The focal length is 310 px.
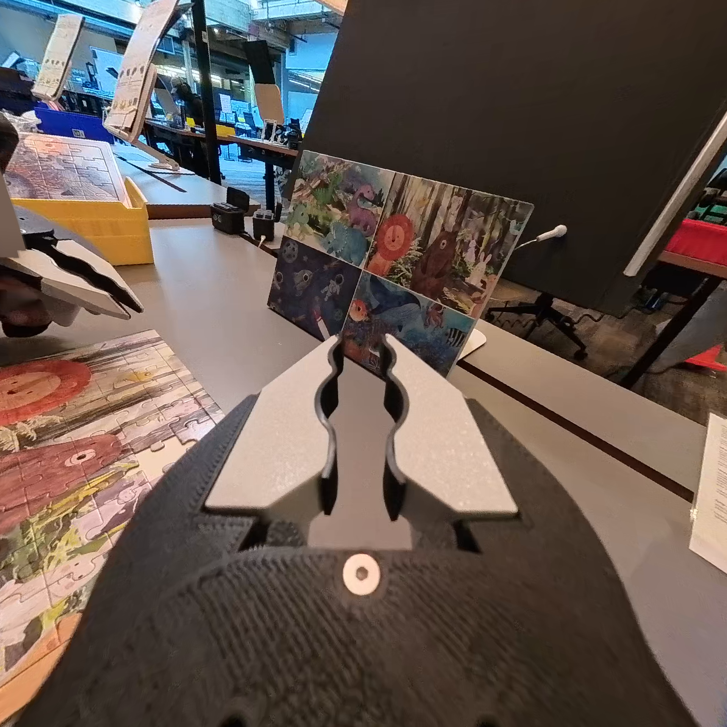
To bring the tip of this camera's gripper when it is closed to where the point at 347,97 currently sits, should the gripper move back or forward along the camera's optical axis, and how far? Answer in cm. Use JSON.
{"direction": "forward", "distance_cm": 25.7}

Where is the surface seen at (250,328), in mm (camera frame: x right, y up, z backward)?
(-158, 49, -426)

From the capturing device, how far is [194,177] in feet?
3.704

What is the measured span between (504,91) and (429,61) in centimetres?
10.4

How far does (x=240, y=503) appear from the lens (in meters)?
0.064

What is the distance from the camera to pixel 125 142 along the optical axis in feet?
5.645

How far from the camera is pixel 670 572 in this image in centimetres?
24.0

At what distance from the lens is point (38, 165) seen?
0.529 m

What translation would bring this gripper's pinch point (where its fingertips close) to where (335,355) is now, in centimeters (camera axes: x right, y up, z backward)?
(-1.1, -1.1, 3.3)

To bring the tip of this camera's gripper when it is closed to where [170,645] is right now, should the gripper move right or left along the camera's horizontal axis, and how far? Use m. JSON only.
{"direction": "left", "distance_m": 0.027}

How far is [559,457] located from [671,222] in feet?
0.757

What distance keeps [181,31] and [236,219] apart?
272.40 inches

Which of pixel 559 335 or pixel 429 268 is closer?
pixel 429 268

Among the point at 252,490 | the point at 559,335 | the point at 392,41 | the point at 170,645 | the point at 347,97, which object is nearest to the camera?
the point at 170,645

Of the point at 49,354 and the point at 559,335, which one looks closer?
the point at 49,354

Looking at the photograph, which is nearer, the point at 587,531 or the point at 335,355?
the point at 587,531

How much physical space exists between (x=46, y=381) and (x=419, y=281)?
15.20 inches

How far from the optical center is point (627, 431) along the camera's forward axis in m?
0.371

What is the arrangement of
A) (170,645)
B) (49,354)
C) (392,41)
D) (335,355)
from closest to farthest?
(170,645), (335,355), (49,354), (392,41)

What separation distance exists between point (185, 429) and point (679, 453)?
53.7cm

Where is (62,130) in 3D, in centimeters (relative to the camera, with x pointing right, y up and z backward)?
(-144.6, 111.9, -146.4)

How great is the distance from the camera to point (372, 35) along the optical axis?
0.388 metres

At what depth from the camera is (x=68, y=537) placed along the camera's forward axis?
19.7 cm

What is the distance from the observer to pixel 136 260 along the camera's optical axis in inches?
20.67

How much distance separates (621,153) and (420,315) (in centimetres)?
21.7

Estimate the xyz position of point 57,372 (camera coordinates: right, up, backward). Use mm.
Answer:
(-307, -9, -306)

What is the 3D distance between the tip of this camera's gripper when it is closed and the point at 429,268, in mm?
210
